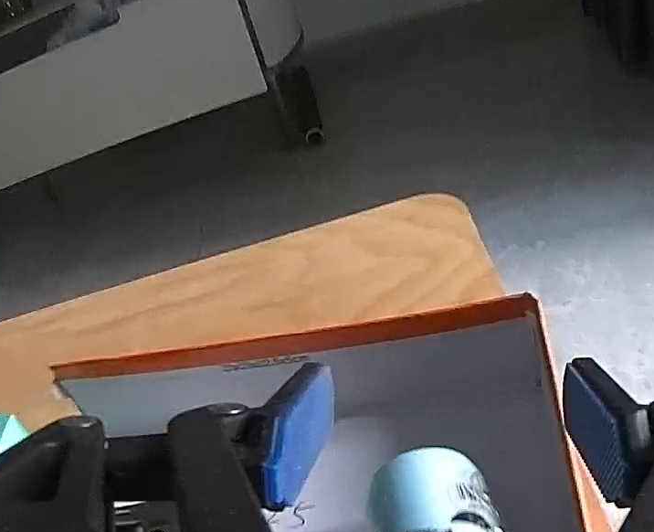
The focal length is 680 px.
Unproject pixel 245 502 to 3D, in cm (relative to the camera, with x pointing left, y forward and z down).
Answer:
(1.0, 7.5, 2.7)

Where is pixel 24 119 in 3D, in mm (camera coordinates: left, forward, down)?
(542, 1103, -243)

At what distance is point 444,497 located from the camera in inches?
7.63

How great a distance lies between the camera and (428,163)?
1.145m

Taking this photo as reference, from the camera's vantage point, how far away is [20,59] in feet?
3.653

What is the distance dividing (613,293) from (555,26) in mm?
868

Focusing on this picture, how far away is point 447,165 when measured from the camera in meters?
1.122

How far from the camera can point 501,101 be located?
48.42 inches

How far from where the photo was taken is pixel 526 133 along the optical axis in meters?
1.124

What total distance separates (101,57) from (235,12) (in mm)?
237

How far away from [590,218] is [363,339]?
29.36 inches

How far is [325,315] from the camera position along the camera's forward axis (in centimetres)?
34.6

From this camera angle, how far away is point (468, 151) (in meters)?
1.138

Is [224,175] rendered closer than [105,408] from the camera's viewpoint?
No

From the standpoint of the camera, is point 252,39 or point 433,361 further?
point 252,39

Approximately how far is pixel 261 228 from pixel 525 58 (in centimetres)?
66.7

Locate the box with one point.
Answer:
(295,345)

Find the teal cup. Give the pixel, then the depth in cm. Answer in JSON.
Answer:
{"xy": [441, 514], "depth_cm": 18.9}

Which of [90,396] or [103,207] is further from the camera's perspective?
[103,207]
